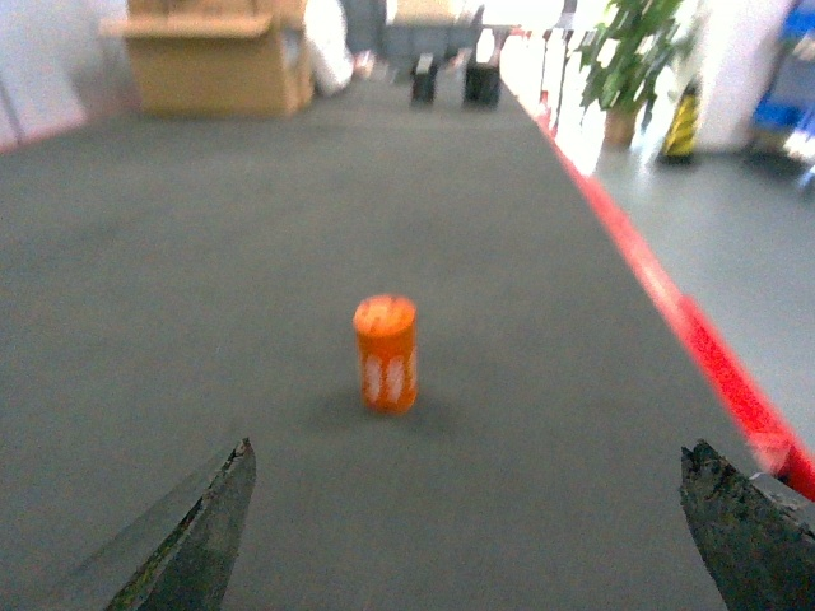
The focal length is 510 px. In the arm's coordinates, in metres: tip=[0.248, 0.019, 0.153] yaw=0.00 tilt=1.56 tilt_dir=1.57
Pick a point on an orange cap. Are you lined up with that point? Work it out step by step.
Orange cap: pixel (385, 353)
Spot straight below the gripper: below the picture
Error right in the picture ≈ -0.036 m
Error up in the picture ≈ 0.223 m
Picture right, in the arm's axes = (cos(yaw), sin(yaw)) = (cos(0.00), sin(0.00)) = (1.000, 0.000)
Picture up, in the arm's axes = (-sin(yaw), cos(yaw)) = (0.000, 1.000)
Move = error right × picture right + error up × picture up = -0.036 × (1.000, 0.000) + 0.223 × (0.000, 1.000) = (-0.036, 0.223) m
New position = tip + move = (0.248, 0.019) + (-0.036, 0.223) = (0.212, 0.242) m
Distance to move = √((-0.036)² + 0.223²) = 0.226 m
Lined up (within 0.02 m)? 0.226 ≥ 0.02, so no
